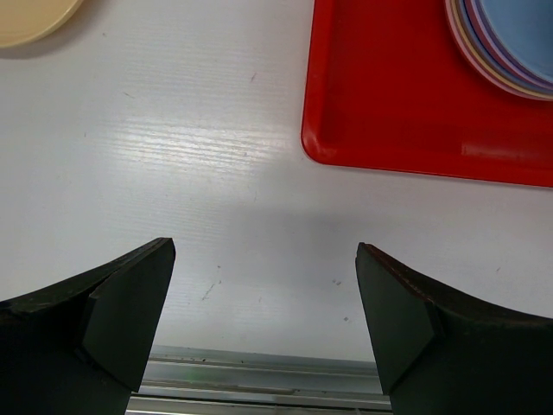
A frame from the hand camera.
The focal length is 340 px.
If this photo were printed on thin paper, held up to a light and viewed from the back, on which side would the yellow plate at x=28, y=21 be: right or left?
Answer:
right
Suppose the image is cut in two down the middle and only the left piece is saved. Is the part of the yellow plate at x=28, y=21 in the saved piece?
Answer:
yes
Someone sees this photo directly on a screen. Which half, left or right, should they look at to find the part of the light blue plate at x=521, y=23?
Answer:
right
